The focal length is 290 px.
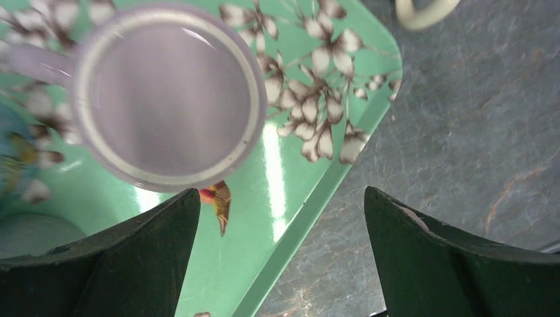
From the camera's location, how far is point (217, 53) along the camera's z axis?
15.3 cm

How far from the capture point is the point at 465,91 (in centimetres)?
31.8

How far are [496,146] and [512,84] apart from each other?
0.07m

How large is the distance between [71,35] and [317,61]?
0.627 feet

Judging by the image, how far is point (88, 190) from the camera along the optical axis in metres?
0.22

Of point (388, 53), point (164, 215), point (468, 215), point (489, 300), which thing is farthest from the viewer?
point (468, 215)

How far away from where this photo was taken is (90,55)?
5.30 inches

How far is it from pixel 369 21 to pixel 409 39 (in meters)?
0.06

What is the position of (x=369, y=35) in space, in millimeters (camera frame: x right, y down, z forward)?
(79, -115, 265)

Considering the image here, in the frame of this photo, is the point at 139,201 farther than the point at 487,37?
No

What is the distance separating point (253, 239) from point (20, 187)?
18.5 cm

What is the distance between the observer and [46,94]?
0.20 metres

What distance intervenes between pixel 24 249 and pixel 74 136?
0.09 metres

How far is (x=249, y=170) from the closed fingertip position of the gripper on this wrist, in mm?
112

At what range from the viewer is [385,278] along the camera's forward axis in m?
0.12

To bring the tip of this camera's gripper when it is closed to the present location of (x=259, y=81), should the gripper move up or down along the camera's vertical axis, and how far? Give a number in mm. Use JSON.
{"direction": "up", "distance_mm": 63}

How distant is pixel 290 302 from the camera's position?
0.974 feet

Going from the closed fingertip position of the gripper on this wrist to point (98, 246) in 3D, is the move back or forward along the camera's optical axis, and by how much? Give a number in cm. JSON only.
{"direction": "back", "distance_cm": 7.2}

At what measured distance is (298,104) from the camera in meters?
0.26

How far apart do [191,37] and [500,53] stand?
0.35 meters

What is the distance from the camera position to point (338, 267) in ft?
1.01

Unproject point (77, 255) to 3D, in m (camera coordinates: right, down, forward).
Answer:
(-0.050, 0.023, 0.068)

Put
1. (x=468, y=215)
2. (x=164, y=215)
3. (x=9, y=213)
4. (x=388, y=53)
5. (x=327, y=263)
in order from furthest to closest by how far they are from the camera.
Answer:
(x=468, y=215) → (x=327, y=263) → (x=388, y=53) → (x=9, y=213) → (x=164, y=215)

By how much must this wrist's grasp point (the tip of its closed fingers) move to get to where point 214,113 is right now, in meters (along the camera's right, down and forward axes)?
(-0.037, -0.044, 0.011)

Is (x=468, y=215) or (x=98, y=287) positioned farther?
(x=468, y=215)

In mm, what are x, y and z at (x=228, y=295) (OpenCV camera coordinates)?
(-54, 130, 271)

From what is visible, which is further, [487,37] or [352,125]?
[487,37]
